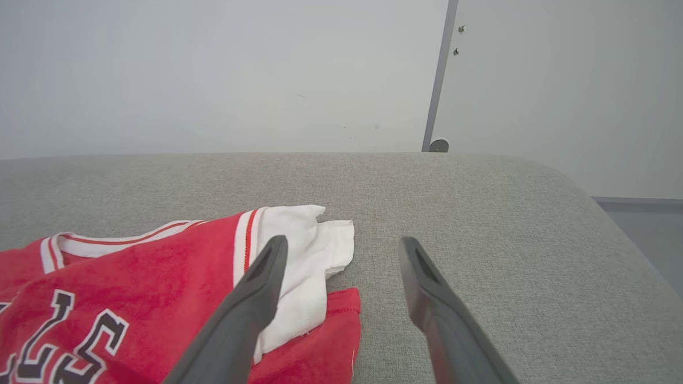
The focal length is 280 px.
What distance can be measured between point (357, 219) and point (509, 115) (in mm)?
522

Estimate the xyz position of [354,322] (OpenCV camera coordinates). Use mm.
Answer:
(8, 82, 172)

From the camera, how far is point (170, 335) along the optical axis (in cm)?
15.9

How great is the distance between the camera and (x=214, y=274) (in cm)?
17.7

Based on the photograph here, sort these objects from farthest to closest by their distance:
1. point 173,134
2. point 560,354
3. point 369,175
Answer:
1. point 173,134
2. point 369,175
3. point 560,354

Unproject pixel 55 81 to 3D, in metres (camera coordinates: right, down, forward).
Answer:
(-0.538, -0.209, 0.521)

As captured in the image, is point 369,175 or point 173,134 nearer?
point 369,175

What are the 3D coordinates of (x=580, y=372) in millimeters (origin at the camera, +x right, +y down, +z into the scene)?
(154, 116, 166)

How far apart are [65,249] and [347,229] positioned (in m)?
0.257

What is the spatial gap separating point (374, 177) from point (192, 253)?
219 mm

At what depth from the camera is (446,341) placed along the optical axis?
0.216ft

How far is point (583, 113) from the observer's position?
23.96 inches

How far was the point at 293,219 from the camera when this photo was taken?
21.6 centimetres

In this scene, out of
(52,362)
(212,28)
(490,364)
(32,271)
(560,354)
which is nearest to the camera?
(490,364)

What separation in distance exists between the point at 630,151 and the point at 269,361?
90.6 cm

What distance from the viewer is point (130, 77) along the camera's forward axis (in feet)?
1.712

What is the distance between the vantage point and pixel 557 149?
662 mm

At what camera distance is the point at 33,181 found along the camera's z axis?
1.145ft

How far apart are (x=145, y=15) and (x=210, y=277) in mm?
504

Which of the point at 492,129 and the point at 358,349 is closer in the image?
the point at 358,349

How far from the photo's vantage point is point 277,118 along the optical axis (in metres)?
0.568

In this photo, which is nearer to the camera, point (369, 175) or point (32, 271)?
point (32, 271)

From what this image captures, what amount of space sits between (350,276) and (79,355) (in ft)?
0.572
